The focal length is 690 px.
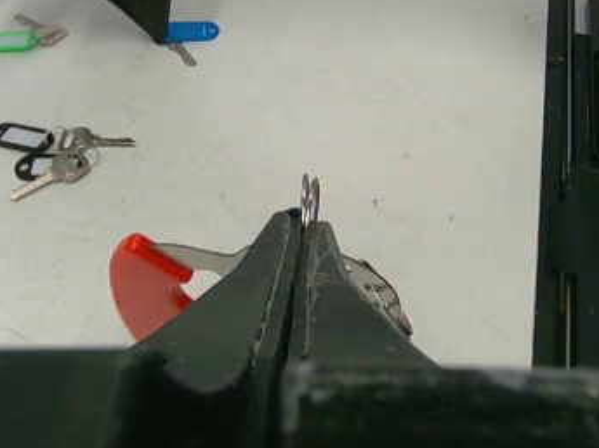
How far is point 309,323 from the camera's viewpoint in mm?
90

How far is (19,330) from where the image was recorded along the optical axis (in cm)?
40.2

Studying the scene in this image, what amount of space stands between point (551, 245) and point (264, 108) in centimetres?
22.2

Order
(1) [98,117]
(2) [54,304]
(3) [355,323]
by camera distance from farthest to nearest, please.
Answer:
(1) [98,117] > (2) [54,304] > (3) [355,323]

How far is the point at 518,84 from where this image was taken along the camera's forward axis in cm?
51.7

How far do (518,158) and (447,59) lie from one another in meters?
0.11

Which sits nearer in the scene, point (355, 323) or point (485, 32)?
point (355, 323)

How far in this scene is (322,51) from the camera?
0.54 metres

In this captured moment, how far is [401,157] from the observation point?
0.47m

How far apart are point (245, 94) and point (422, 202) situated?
0.517 feet

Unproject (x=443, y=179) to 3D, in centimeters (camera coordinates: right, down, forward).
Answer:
(9.9, -3.1, 46.4)

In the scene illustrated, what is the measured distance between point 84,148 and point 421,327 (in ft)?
0.84

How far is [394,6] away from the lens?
567 millimetres

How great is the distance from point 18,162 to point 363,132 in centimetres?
23.9

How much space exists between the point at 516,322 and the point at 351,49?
0.25 metres

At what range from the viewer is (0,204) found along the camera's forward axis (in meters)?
0.45

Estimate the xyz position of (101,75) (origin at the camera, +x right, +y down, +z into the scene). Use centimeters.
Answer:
(-15.1, -11.4, 51.8)

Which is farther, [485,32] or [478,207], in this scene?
[485,32]

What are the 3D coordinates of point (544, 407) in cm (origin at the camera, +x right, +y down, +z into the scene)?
(1.2, 0.9, 3.3)

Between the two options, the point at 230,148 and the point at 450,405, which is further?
the point at 230,148

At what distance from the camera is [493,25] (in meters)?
0.56

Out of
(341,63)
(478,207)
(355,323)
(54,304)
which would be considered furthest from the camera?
(341,63)

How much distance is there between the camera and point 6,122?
0.49 meters
